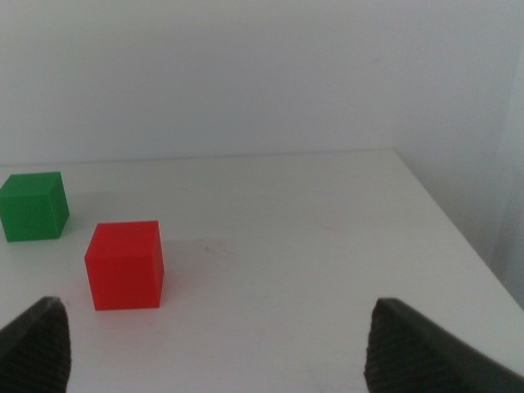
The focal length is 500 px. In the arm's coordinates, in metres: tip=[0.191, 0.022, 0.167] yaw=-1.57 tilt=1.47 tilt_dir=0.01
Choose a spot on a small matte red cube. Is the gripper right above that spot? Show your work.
Small matte red cube: at (124, 266)
Where the gripper would land: below the picture
Offset right in the picture: about -0.065 m
Offset up in the picture: about 0.217 m
Picture right, in the arm's axes = (cos(yaw), sin(yaw)) = (cos(-1.57), sin(-1.57)) = (0.001, -1.000)
Picture up, in the arm's axes = (-sin(yaw), cos(yaw)) = (1.000, 0.001)
Move = offset right * picture right + offset up * picture up = -0.065 * (0.001, -1.000) + 0.217 * (1.000, 0.001) = (0.217, 0.065) m
Goal = tip + move = (0.191, 0.022) + (0.217, 0.065) = (0.408, 0.087) m
Length of the move = sqrt(0.217^2 + 0.065^2) = 0.227 m
Lined up (within 0.02 m)? 0.227 >= 0.02, so no
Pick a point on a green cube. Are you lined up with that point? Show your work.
Green cube: at (33, 206)
Where the gripper would land: below the picture
Offset right in the picture: about -0.167 m
Offset up in the picture: about 0.328 m
Picture right, in the arm's axes = (cos(yaw), sin(yaw)) = (cos(-1.57), sin(-1.57)) = (0.001, -1.000)
Picture up, in the arm's axes = (-sin(yaw), cos(yaw)) = (1.000, 0.001)
Move = offset right * picture right + offset up * picture up = -0.167 * (0.001, -1.000) + 0.328 * (1.000, 0.001) = (0.328, 0.167) m
Goal = tip + move = (0.191, 0.022) + (0.328, 0.167) = (0.519, 0.189) m
Length of the move = sqrt(0.328^2 + 0.167^2) = 0.368 m
Lined up (within 0.02 m)? 0.368 >= 0.02, so no
